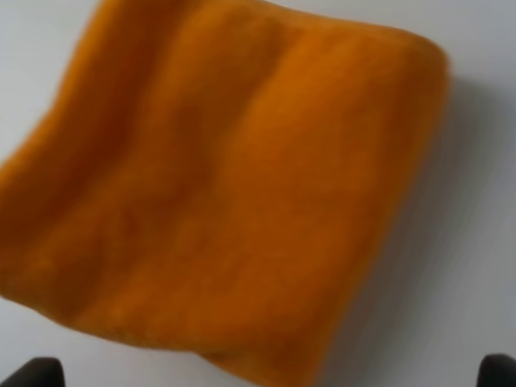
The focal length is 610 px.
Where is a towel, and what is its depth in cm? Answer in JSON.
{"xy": [199, 201], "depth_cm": 27.7}
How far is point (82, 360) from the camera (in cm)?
33.5
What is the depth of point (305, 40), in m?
0.28
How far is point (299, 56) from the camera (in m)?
0.28
